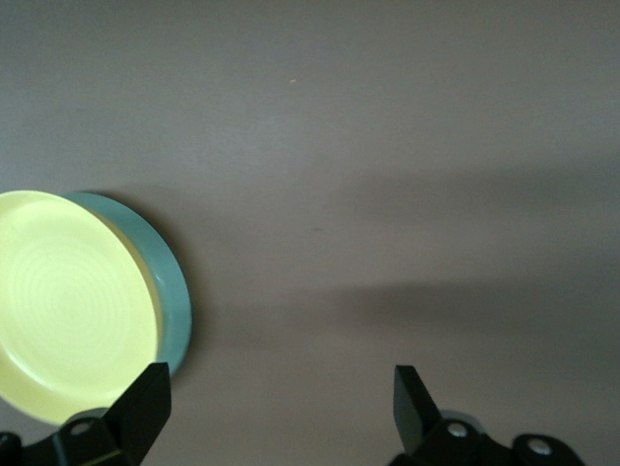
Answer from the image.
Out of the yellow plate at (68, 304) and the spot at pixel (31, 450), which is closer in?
spot at pixel (31, 450)
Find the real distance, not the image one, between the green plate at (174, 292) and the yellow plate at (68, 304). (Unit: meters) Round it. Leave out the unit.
0.09
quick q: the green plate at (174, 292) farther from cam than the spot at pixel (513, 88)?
yes
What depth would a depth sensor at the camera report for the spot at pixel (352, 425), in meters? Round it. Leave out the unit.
0.29
